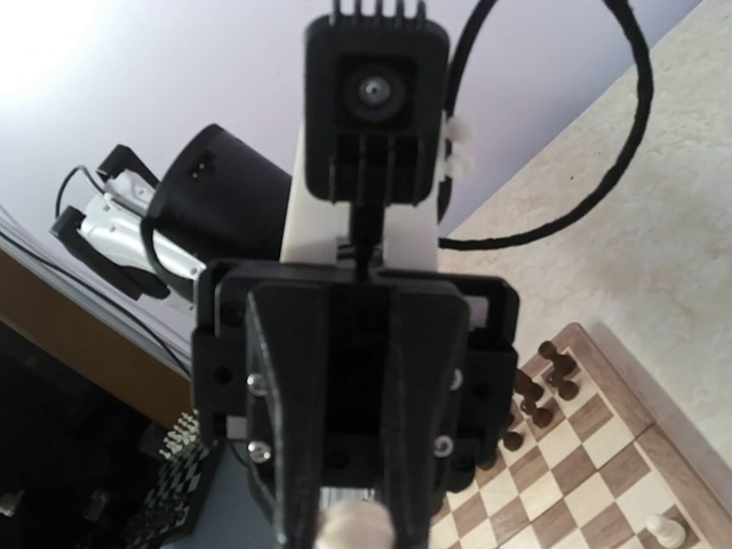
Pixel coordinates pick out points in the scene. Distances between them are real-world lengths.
Prompt: What distance separates pixel column 573, row 479 from pixel column 446, row 143? Tell me briefly.
Response: My estimate is 0.309 m.

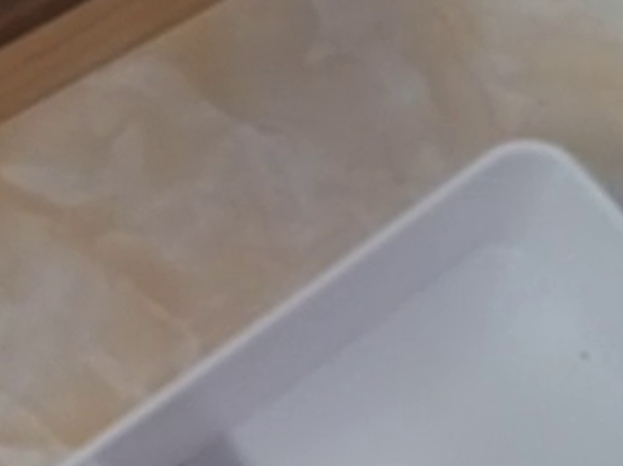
Prompt: What distance separates pixel column 376, row 276 from pixel column 336, row 127? Tell me briefly.
Response: My estimate is 0.045 m.

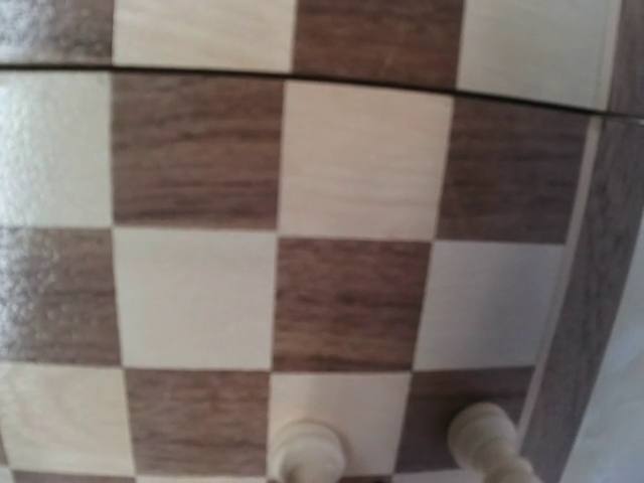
Prompt: What distance separates pixel column 246, row 237 from pixel column 425, row 349? Tell me briefly.
Response: My estimate is 0.045 m.

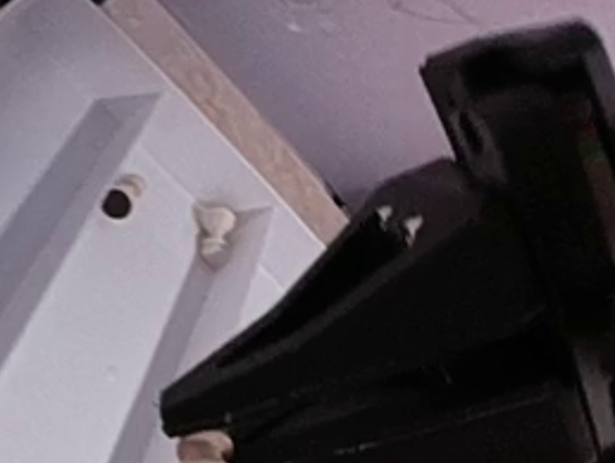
Prompt: What distance separates pixel column 258, row 263 from pixel column 489, row 20? Tell me briefly.
Response: My estimate is 0.276 m.

